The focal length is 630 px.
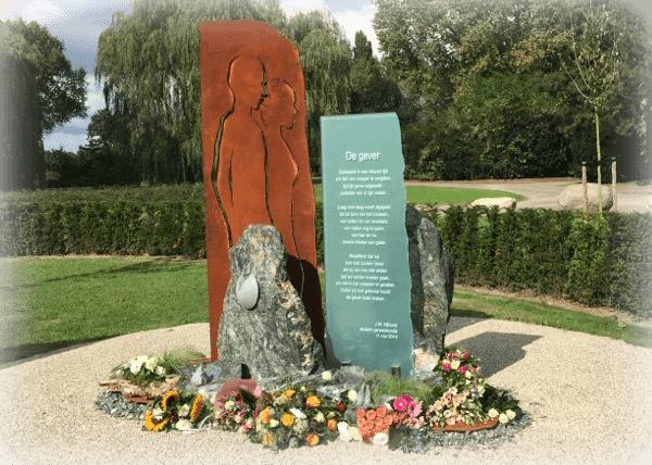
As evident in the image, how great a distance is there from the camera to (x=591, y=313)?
32.4ft

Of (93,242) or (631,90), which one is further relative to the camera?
(631,90)

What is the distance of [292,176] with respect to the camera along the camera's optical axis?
263 inches

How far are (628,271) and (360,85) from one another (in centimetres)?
4008

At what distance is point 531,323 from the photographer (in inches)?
368

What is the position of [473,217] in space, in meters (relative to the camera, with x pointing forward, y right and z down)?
(11.41, 2.67, -0.27)

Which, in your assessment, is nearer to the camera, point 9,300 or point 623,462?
point 623,462

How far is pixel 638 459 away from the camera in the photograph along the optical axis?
4957 mm

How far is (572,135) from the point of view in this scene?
3114cm

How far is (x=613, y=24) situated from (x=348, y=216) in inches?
858

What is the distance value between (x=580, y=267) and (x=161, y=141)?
55.9 ft

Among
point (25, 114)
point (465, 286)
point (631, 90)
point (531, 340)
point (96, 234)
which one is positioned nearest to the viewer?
point (531, 340)

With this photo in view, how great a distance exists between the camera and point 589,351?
25.8 feet

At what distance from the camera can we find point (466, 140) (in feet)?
110

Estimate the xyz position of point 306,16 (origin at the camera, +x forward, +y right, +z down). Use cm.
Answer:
(2748, -83, -941)

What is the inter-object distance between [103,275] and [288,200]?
28.5ft

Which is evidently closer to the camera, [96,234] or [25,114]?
[96,234]

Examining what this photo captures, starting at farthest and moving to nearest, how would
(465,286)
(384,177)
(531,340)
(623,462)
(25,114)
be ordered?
1. (25,114)
2. (465,286)
3. (531,340)
4. (384,177)
5. (623,462)

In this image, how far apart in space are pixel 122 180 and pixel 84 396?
30253 mm

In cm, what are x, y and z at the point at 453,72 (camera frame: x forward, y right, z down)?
(4022, 815, -1023)

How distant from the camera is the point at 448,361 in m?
6.14

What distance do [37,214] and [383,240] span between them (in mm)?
12967

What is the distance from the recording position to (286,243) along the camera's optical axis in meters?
6.71
